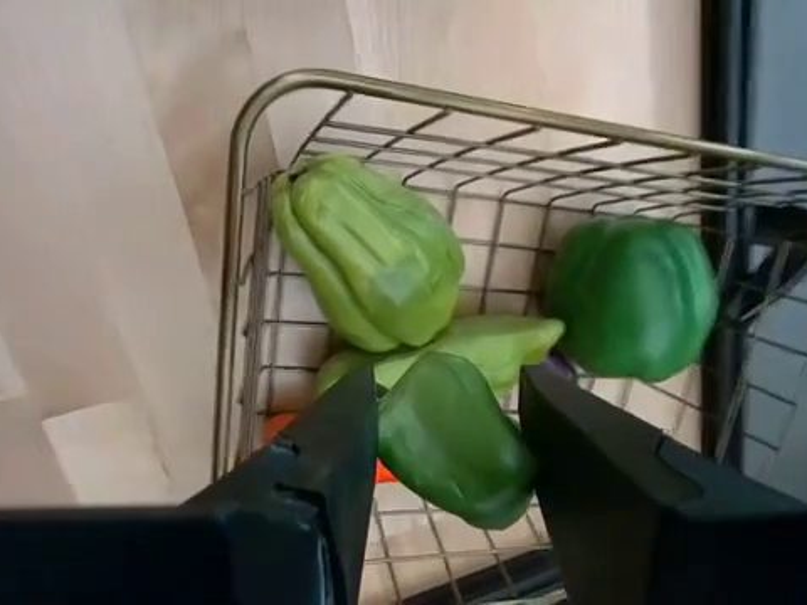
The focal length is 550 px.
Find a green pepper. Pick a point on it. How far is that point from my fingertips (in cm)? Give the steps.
Where the fingertips would meet: at (443, 394), depth ~ 10.9 cm
Green pepper: at (632, 279), depth ~ 26.0 cm
Forward = object depth - fingertip depth = 26.0 - 10.9 = 15.1 cm
Right of the fingertips ~ 10.5 cm
Down from the fingertips ~ -2.9 cm
Distance = sqrt(forward**2 + right**2 + down**2) = sqrt(15.1**2 + 10.5**2 + (-2.9)**2) = 18.6 cm
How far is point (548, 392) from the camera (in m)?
0.091
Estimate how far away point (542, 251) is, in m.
0.310
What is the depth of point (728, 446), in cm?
37.2
